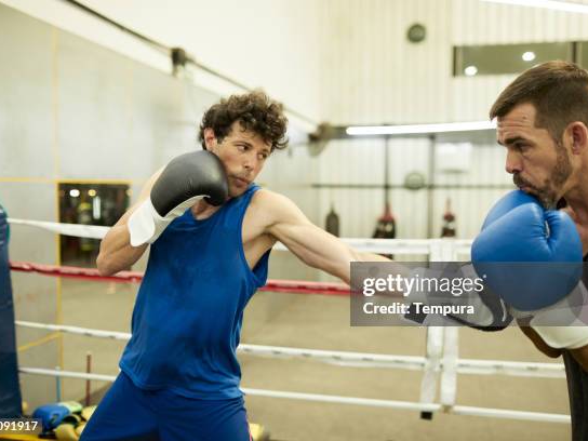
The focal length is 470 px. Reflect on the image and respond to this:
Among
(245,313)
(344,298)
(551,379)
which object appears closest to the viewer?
(551,379)

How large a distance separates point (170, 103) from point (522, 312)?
3.04 m

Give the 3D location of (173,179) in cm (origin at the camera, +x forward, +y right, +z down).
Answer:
(113, -29, -10)

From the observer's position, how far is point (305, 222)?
130 cm

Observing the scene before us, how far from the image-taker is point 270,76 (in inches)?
210

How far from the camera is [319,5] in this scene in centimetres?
750

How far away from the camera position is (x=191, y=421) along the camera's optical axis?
46.9 inches

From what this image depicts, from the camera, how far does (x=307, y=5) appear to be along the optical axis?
22.5 feet

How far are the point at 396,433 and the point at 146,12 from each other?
3.05m

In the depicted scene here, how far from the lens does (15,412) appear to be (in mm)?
2023

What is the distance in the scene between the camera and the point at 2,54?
2.18 meters

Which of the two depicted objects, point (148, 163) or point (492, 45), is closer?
point (148, 163)

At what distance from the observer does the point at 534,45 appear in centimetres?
697

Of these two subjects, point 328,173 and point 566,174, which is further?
point 328,173

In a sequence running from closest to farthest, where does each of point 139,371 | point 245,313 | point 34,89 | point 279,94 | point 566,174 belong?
point 566,174 < point 139,371 < point 34,89 < point 245,313 < point 279,94

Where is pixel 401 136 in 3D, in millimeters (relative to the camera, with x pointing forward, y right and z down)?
(7571, 1733, -1349)

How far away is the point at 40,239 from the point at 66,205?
23cm

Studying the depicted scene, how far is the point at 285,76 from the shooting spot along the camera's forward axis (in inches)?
231

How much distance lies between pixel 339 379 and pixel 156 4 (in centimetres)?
298

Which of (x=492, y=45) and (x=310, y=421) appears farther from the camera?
(x=492, y=45)

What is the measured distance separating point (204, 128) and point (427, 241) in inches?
38.4

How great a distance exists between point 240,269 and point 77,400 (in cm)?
217

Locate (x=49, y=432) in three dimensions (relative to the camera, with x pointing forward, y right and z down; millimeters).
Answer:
(2003, -1049, 910)
